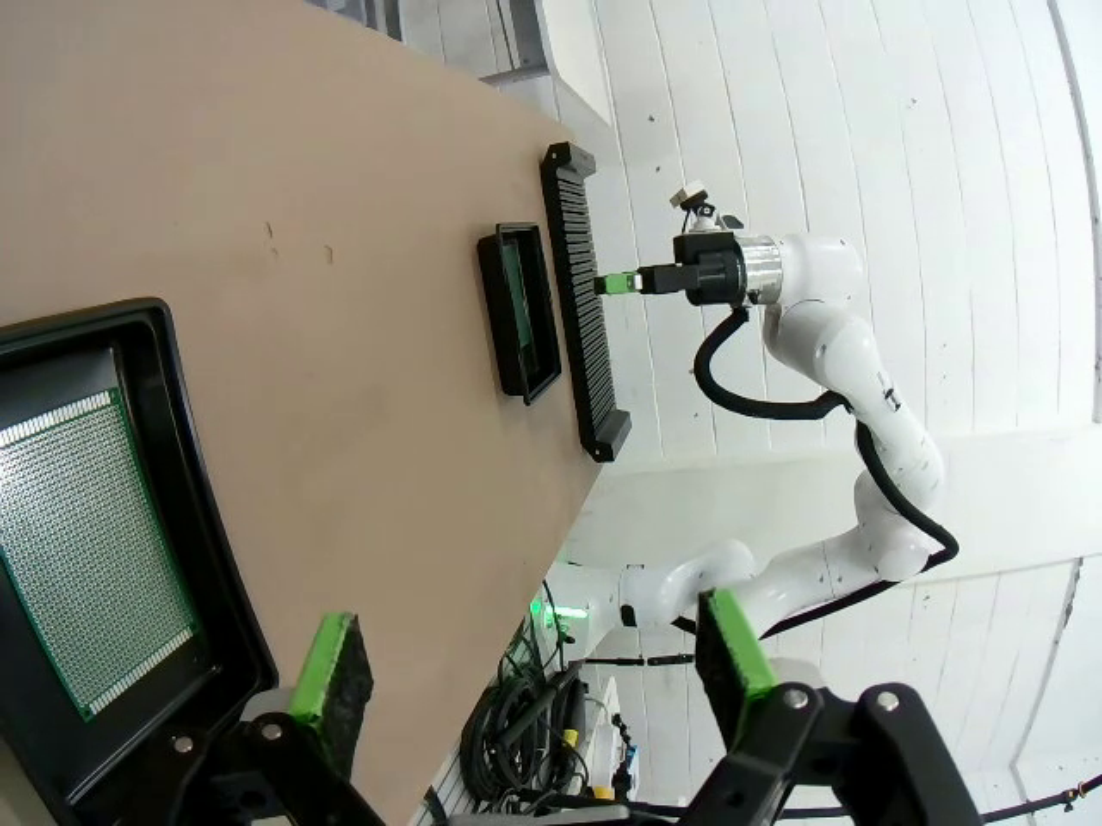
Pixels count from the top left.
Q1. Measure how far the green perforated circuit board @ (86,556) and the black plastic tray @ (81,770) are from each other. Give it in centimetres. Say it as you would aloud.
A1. Nine centimetres

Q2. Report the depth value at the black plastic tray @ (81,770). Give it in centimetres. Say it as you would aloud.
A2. Seventeen centimetres

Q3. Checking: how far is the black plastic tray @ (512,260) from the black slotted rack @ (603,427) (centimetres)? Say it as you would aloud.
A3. Thirty-seven centimetres

